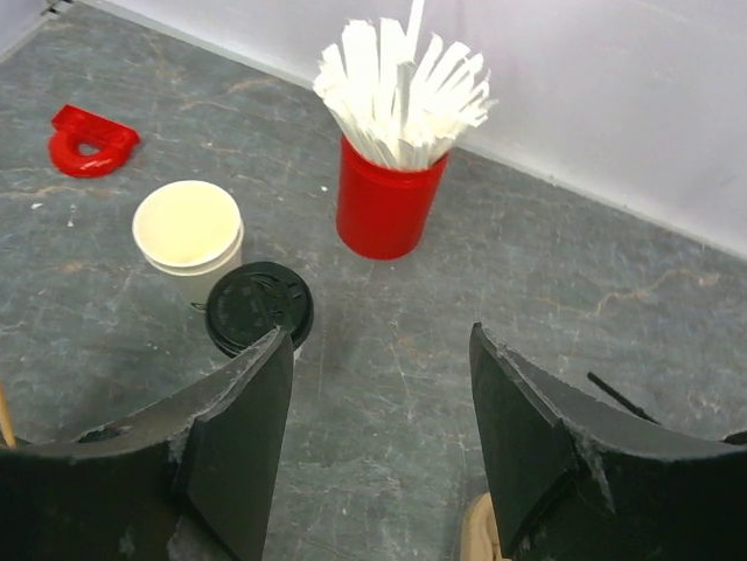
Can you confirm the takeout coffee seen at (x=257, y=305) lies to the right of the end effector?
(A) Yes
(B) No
B
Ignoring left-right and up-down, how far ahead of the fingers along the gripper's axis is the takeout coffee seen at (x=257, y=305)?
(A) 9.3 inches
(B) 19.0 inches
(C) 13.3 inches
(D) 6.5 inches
D
